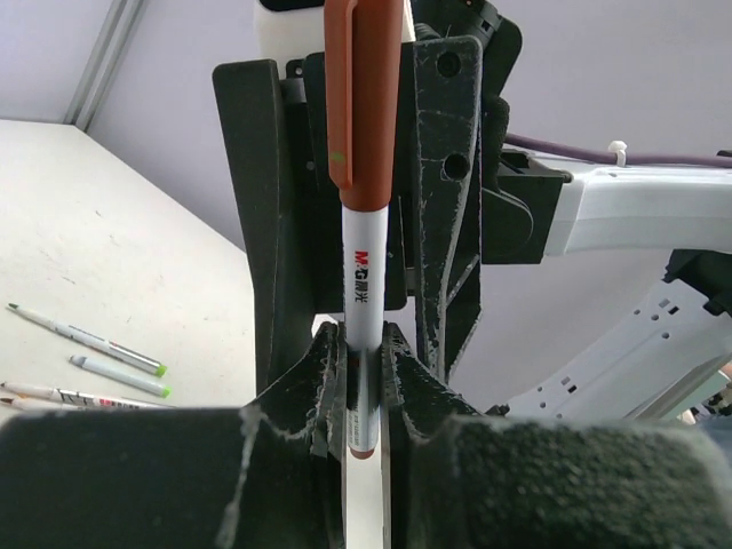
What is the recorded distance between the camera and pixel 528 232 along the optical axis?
0.832 feet

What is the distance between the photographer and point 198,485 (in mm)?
31

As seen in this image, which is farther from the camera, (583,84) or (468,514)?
(583,84)

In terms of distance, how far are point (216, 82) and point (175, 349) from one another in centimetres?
35.8

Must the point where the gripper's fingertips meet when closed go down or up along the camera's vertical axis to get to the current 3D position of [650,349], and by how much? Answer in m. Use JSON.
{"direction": "down", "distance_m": 0.039}

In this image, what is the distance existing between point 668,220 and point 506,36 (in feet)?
0.546

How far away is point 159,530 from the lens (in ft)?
0.096

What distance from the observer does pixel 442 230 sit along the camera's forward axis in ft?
0.443

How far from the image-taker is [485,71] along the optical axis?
9.11 inches

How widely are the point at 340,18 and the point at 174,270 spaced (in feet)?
1.782

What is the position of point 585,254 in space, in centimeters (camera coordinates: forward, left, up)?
(65.2, -31.9, 3.6)

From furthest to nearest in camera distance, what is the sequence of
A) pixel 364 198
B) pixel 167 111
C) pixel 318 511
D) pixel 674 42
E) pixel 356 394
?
1. pixel 167 111
2. pixel 674 42
3. pixel 356 394
4. pixel 364 198
5. pixel 318 511

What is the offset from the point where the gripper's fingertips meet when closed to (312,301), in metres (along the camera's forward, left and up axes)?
(0.034, 0.022, 0.009)

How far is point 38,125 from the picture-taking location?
2.103ft

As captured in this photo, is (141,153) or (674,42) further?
(141,153)

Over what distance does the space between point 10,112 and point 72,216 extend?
0.253 meters

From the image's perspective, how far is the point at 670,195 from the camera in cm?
28.3

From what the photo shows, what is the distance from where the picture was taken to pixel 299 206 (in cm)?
16.6

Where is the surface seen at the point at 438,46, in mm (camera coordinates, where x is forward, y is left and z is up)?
(141, -23, 74)

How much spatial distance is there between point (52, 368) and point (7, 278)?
0.360ft

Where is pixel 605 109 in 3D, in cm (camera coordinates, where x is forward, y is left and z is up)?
(58.5, -31.5, 22.4)

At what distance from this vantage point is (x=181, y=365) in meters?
0.437

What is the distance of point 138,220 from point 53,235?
133 millimetres

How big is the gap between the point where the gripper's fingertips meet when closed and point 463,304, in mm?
46

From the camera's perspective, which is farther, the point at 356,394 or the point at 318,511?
the point at 356,394

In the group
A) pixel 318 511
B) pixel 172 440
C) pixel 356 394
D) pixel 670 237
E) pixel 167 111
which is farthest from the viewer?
pixel 167 111

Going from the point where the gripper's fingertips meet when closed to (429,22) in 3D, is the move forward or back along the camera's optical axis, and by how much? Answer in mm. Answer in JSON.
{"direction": "forward", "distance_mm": 61}
